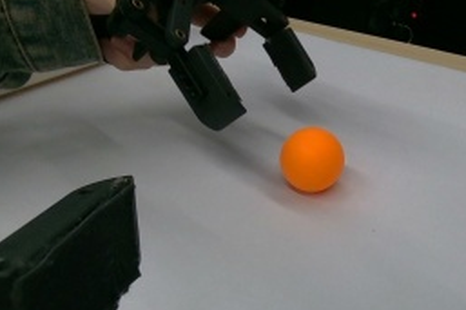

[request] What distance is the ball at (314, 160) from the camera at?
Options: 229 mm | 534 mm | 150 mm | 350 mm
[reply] 229 mm
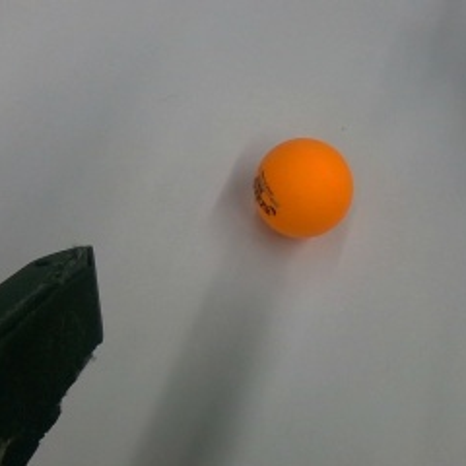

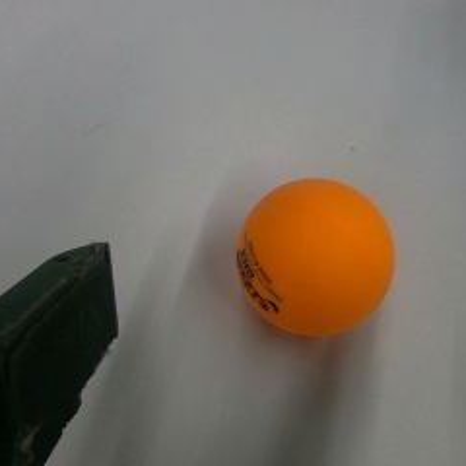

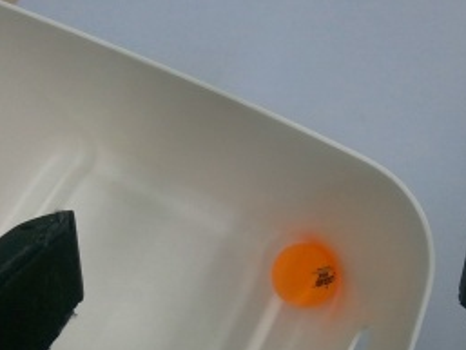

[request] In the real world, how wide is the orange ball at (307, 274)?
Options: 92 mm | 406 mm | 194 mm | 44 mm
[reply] 44 mm
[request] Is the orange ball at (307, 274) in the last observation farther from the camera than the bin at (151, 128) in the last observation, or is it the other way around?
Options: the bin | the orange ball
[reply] the orange ball
